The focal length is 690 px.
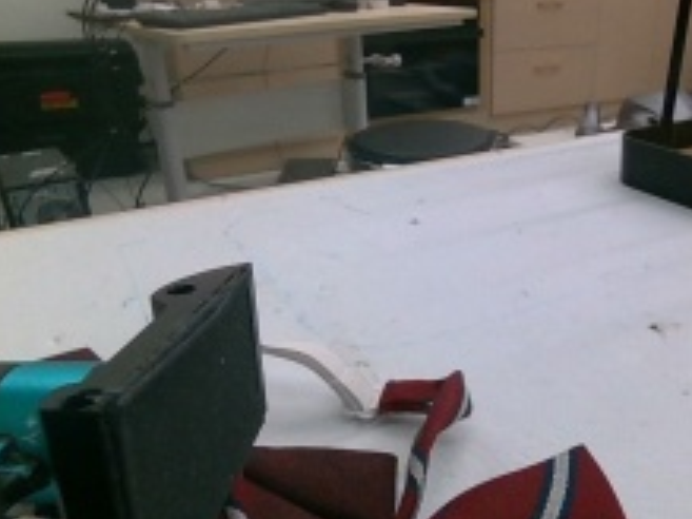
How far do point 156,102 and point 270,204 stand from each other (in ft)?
4.793

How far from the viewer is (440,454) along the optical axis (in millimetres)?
200

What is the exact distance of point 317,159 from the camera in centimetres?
258.6

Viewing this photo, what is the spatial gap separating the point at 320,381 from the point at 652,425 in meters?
0.111

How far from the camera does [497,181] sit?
0.431 metres

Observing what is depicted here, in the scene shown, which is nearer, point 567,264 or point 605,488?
point 605,488

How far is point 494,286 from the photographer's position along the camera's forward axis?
0.296 m

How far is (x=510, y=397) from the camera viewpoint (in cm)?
22.2

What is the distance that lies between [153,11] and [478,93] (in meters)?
1.688

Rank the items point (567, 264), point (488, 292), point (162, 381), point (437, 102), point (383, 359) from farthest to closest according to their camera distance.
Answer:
point (437, 102) > point (567, 264) > point (488, 292) > point (383, 359) > point (162, 381)

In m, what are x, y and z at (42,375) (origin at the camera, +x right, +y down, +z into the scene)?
(-0.035, 0.013, 0.086)

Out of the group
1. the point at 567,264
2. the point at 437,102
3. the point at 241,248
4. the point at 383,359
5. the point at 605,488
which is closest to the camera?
the point at 605,488

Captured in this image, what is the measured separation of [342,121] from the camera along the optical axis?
2.115m

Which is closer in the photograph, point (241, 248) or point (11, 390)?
point (11, 390)

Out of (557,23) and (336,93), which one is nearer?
(336,93)

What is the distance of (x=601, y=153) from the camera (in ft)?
1.565

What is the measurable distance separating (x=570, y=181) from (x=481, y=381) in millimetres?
233

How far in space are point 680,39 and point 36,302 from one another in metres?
0.386

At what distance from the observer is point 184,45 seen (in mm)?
1364

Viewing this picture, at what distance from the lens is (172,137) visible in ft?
5.918

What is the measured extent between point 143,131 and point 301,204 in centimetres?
235.9

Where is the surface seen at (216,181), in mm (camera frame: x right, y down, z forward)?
(-453, -279, 2595)

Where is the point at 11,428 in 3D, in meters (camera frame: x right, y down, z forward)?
(-0.036, 0.019, 0.081)
